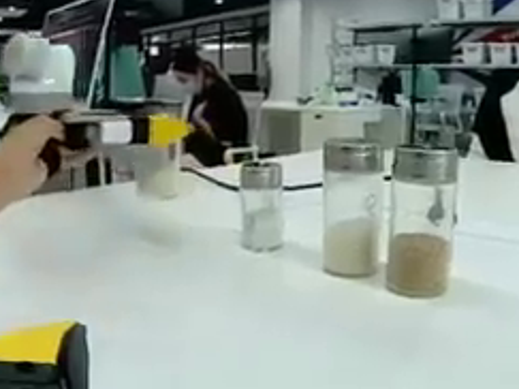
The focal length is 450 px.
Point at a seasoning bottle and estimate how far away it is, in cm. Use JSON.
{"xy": [423, 172], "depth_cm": 34.3}
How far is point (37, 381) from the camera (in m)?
0.07
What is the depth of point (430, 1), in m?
5.50
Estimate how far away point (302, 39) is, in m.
5.87
